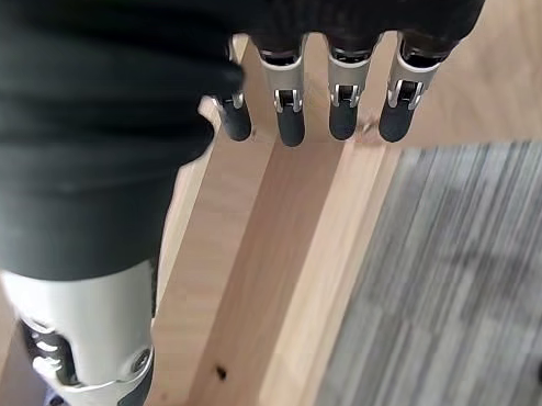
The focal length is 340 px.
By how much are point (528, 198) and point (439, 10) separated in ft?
2.193

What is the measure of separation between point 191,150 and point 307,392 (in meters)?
0.802

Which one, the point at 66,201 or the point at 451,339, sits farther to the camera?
the point at 451,339

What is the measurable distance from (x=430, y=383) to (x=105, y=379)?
2.329ft

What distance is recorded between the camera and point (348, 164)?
0.788m

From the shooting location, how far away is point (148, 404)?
825 millimetres

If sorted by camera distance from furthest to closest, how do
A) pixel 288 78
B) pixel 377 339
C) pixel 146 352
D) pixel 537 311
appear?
pixel 377 339 > pixel 537 311 > pixel 288 78 > pixel 146 352

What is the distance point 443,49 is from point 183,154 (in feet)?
0.340

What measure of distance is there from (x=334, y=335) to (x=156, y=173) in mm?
783

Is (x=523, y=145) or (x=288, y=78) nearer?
(x=288, y=78)

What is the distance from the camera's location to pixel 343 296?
29.77 inches

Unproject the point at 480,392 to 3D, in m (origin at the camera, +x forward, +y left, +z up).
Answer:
(0.571, -0.353, -0.320)

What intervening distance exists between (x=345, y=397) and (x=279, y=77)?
2.461ft

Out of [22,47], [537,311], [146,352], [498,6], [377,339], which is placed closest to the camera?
[22,47]

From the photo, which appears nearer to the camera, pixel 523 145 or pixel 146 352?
pixel 146 352

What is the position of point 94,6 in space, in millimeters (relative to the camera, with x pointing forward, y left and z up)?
(42, 21, 23)

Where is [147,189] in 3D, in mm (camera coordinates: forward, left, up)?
(55, 20, 2)

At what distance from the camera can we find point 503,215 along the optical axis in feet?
2.030

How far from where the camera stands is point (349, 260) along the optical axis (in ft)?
2.439

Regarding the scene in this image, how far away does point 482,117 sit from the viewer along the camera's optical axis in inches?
21.69

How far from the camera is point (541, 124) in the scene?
1.736 feet

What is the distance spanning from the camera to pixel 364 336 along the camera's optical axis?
0.724 meters

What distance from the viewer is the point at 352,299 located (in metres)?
0.764
